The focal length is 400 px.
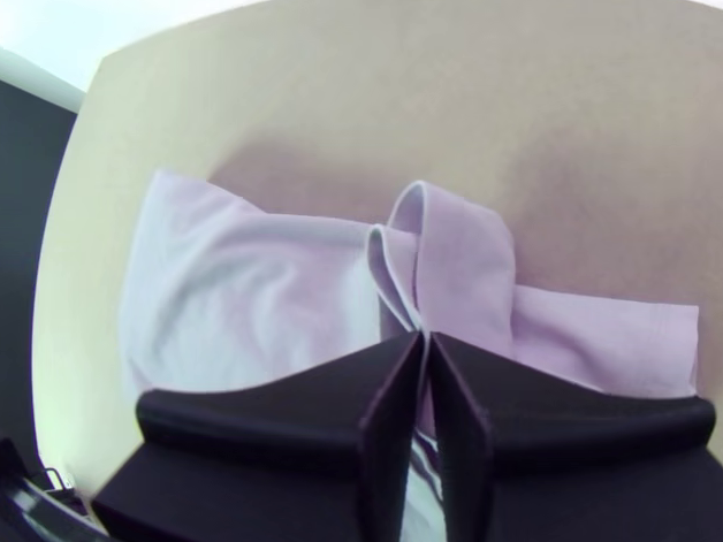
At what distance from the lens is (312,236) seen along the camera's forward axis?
0.603 ft

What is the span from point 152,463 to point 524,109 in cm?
19.1

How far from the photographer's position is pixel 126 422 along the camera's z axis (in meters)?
0.311

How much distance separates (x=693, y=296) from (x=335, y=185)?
18.6 centimetres

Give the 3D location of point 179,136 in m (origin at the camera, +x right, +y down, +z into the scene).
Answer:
(-0.162, -0.111, 0.304)

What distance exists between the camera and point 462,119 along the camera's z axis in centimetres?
18.1

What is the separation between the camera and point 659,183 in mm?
132

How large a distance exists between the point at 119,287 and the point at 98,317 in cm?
6.4

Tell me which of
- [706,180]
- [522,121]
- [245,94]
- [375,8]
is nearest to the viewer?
[706,180]

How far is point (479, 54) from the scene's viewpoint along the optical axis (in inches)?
7.05

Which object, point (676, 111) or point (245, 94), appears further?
point (245, 94)

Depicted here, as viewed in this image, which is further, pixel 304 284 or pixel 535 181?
pixel 304 284

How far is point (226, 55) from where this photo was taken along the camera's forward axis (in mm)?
289

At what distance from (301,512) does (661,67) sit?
0.708 feet

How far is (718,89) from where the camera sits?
0.115 metres

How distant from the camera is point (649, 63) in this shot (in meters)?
0.134

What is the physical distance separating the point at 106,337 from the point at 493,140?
0.388 m

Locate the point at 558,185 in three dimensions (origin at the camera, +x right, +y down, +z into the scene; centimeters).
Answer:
(8.6, -3.7, 15.5)

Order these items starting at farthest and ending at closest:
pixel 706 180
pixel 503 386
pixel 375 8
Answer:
pixel 375 8, pixel 706 180, pixel 503 386

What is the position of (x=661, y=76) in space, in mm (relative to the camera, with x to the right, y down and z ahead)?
(140, -92, 131)

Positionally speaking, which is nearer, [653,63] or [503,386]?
[503,386]

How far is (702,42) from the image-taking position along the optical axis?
0.118 m

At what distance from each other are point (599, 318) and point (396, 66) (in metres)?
0.170
